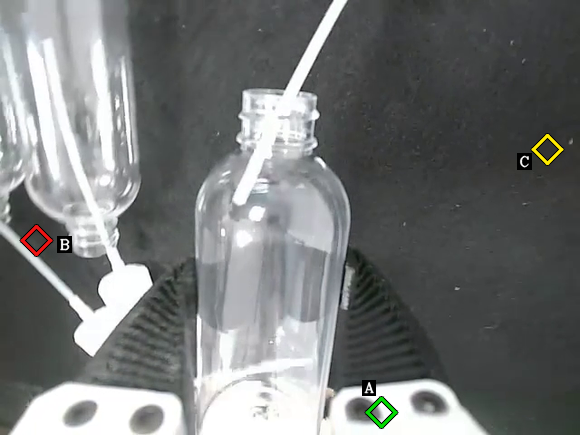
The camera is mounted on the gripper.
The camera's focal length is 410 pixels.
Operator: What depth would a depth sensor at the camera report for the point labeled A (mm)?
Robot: 76 mm
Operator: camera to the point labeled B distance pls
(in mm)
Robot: 202 mm
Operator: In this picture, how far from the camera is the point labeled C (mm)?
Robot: 169 mm
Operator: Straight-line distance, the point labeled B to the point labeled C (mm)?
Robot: 234 mm
